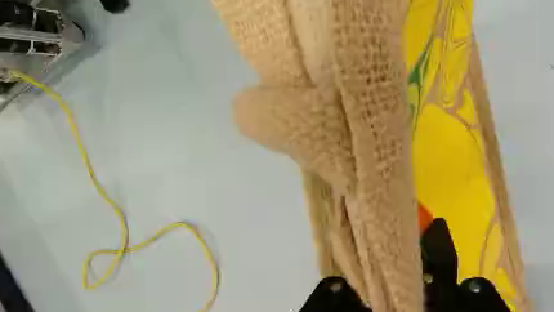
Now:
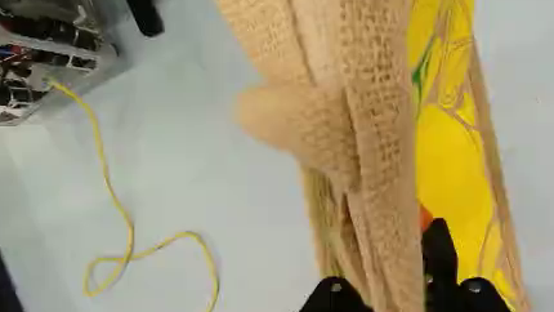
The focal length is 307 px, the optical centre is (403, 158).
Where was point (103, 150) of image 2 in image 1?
[83, 141]
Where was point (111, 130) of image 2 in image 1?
[88, 120]
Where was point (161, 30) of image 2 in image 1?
[128, 5]
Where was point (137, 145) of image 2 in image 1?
[117, 134]
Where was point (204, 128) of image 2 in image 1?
[184, 112]
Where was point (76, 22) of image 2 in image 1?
[33, 2]
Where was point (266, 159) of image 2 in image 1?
[254, 143]
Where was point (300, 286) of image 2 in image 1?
[301, 274]
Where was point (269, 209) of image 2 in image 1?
[263, 196]
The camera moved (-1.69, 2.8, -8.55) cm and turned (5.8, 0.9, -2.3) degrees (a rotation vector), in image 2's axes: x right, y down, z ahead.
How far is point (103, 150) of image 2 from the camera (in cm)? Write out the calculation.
In image 1: (83, 141)
Lens distortion: too large to triangulate
Depth by eye ≈ 107.7 cm
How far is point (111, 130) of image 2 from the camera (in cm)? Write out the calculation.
In image 1: (88, 120)
Lens distortion: too large to triangulate
Depth by eye ≈ 106.9 cm
